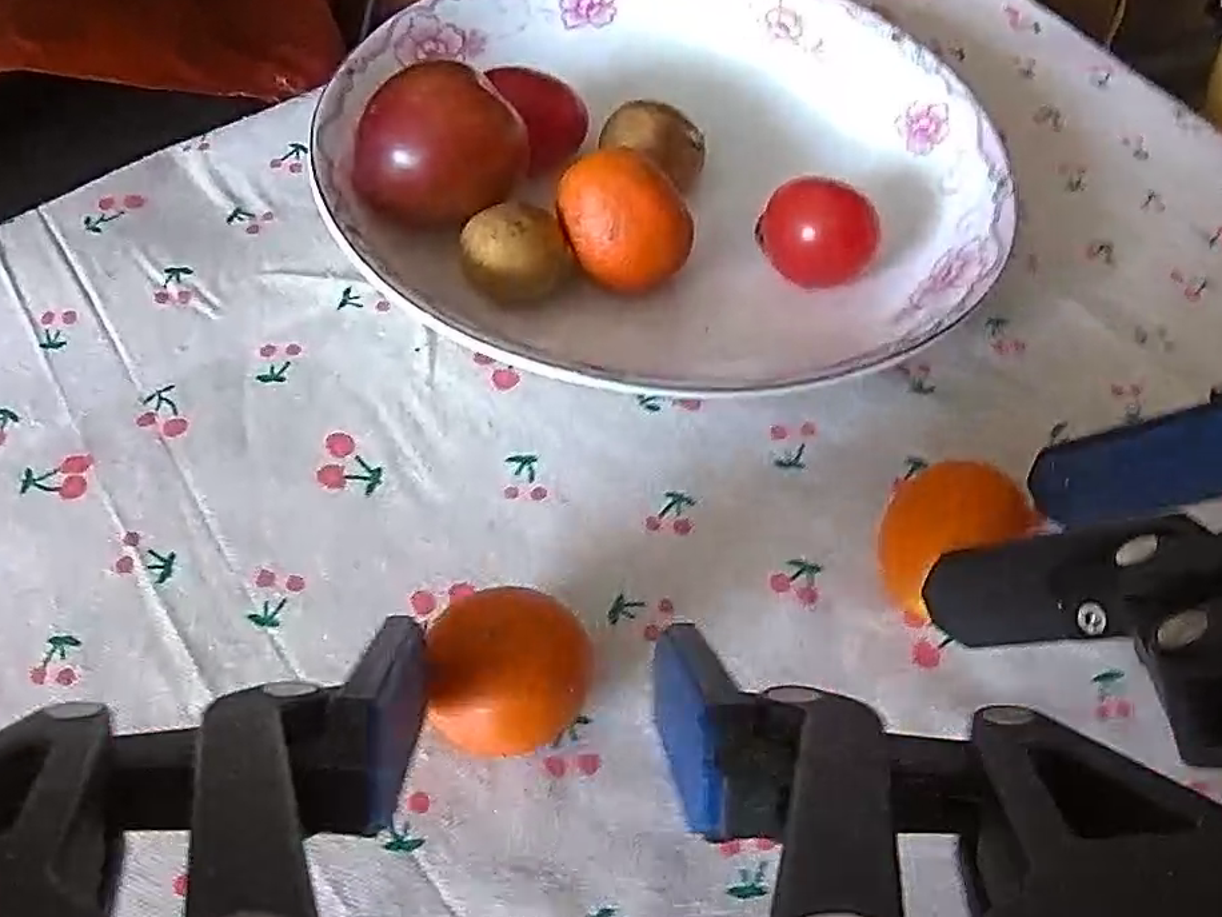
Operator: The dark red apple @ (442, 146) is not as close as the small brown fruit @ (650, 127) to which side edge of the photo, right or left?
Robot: Right.
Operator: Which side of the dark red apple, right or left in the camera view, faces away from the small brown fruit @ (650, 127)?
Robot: Left.
